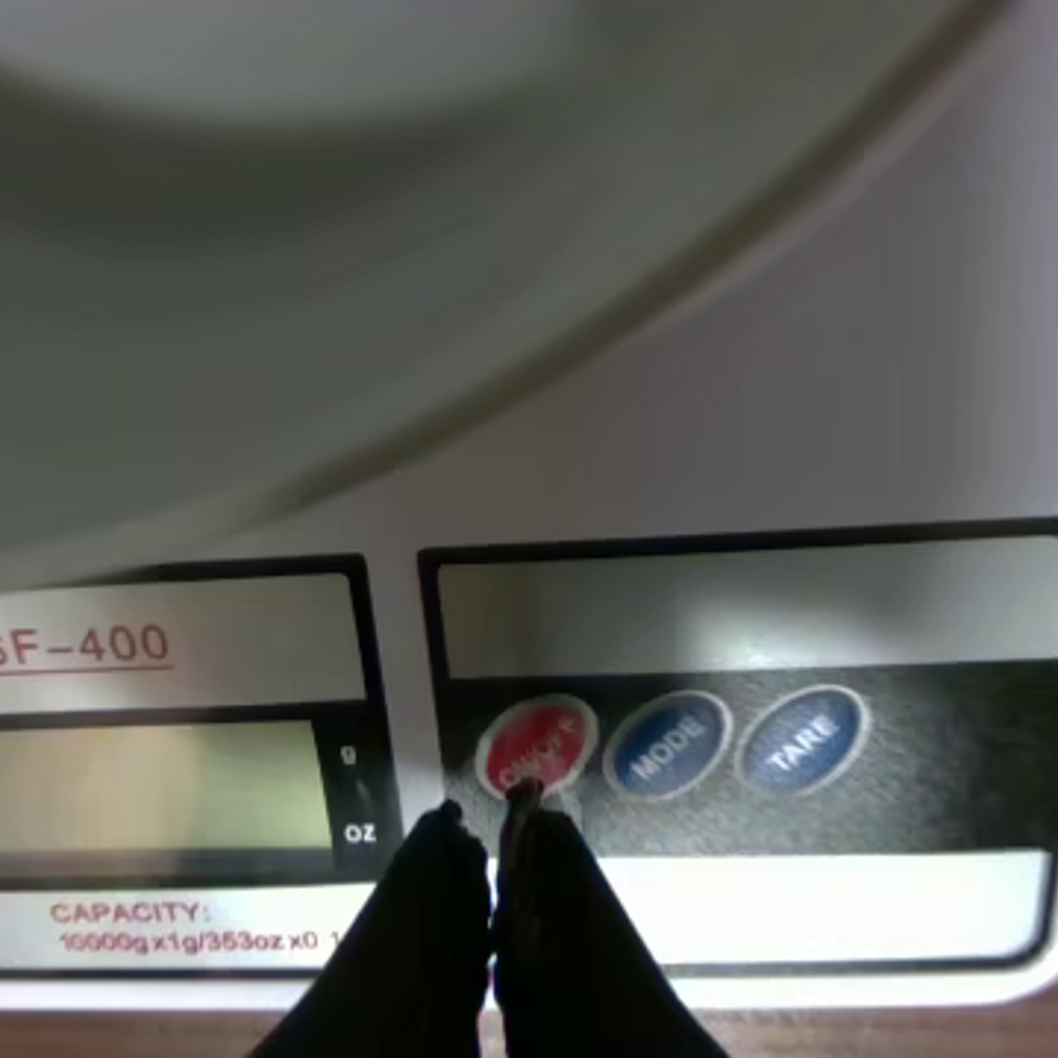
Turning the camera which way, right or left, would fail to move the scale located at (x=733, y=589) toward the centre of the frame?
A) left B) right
A
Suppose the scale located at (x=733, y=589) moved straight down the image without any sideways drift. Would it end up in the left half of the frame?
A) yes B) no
B
